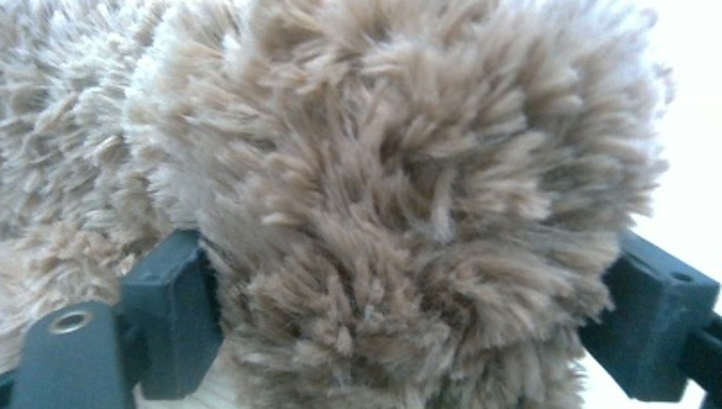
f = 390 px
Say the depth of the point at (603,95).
6.6 centimeters
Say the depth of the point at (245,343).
7.5 centimeters
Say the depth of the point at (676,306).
6.6 centimeters
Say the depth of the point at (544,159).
6.7 centimeters
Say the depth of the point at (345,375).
6.9 centimeters
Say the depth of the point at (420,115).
6.6 centimeters
